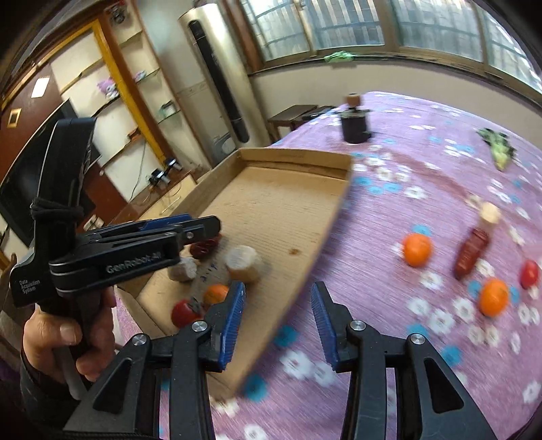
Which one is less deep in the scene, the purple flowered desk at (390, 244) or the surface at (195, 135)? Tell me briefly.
The purple flowered desk at (390, 244) is in front.
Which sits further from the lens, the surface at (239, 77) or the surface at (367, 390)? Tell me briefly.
I'd go with the surface at (239, 77).
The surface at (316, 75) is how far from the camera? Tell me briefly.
Approximately 1.221m.
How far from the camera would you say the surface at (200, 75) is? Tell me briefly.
Estimated at 1.448m.
